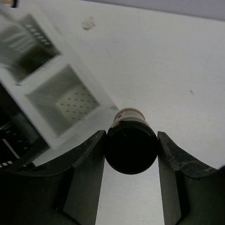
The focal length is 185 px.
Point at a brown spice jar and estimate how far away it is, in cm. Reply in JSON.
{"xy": [131, 146], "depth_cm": 13.4}
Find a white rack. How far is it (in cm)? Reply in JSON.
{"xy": [62, 100], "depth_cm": 36.3}
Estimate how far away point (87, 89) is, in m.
0.26
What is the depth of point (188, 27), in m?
0.41
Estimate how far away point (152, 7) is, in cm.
39.8
